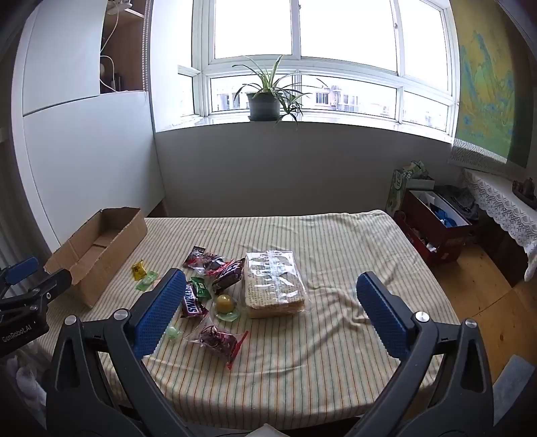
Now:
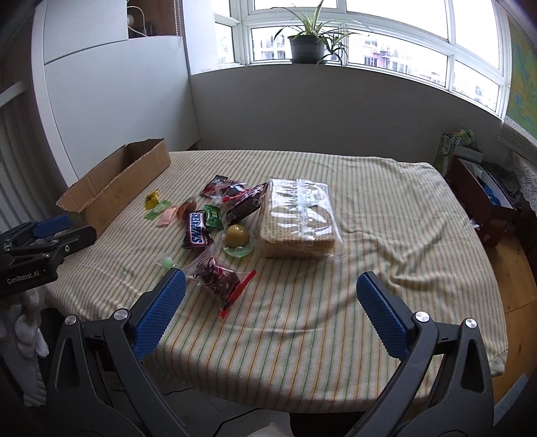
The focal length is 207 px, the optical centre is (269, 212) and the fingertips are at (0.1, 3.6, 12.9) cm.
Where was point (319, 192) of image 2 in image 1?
[286, 260]
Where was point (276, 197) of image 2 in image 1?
[253, 271]
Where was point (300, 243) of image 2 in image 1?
[278, 306]
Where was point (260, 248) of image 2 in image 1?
[247, 313]
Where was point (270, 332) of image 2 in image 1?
[267, 373]
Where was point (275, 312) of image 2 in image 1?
[268, 359]
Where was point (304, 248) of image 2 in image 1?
[281, 309]
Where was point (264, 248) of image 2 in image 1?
[250, 313]
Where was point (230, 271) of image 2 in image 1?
[229, 334]
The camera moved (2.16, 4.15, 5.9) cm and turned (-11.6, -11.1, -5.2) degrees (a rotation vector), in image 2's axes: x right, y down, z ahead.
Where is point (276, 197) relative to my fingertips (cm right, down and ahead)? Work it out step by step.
Same point in image 1: (253, 271)
Lens distortion: small
Corrected for the turn = (253, 271) rotated by (11.6, 11.1, 5.2) degrees = (290, 228)
Shift in y = 228 - 197 = 31 px
Pixels from centre = 228 - 212 = 16 px
Depth = (focal length × move down - pixels from centre × move ahead) / shift = (207 × 4.15 - 16 × 5.9) / 31 = (859.05 - 94.4) / 31 = 764.65 / 31 = 24.7 cm
Right of the camera ≈ 0.7 cm
Down from the camera ≈ -1.7 cm
Offset = (right, down, depth) - fingertips = (0.7, -1.7, 24.7) - (0.1, 3.6, 12.9) = (0.6, -5.3, 11.8) cm
If I closed now, would that point be between the fingertips? no
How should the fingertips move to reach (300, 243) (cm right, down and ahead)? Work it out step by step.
Same point in image 1: (278, 306)
Lens distortion: too large to triangulate
Estimated depth ≈ 20.4 cm
Right of the camera = (x - centre x) × depth / focal length = (300 - 269) × 20.4 / 207 = 3.1 cm
Down from the camera = (y - centre y) × depth / focal length = (243 - 212) × 20.4 / 207 = 3.1 cm
Offset = (right, down, depth) - fingertips = (3.1, 3.1, 20.4) - (0.1, 3.6, 12.9) = (3.0, -0.5, 7.5) cm
If I closed now, would that point be between the fingertips? no
